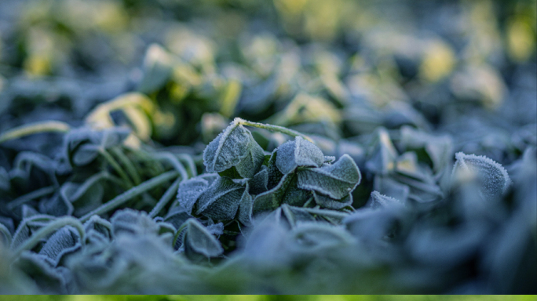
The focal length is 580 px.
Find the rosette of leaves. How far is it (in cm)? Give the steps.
Location: (265, 177)
Edge pixels: (180, 183), (359, 172)
Apparent span = √((359 - 180)² + (183 - 172)²) = 179 px
Actual span ≈ 5.8 cm
Distance = focal length × actual span / apparent span = 580 × 5.8 / 179 = 18.8 cm
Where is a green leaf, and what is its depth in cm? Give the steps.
Location: (331, 178)
Edge pixels: (298, 182), (360, 175)
Apparent span = √((360 - 298)² + (182 - 175)²) = 62 px
Actual span ≈ 2.0 cm
Distance = focal length × actual span / apparent span = 580 × 2.0 / 62 = 18.7 cm
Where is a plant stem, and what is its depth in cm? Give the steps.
Location: (131, 194)
Edge pixels: (80, 220), (177, 172)
Apparent span = √((177 - 80)² + (220 - 172)²) = 108 px
Actual span ≈ 4.1 cm
Distance = focal length × actual span / apparent span = 580 × 4.1 / 108 = 22.0 cm
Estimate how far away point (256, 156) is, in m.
0.19
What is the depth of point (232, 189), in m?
0.19
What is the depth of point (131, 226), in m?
0.17
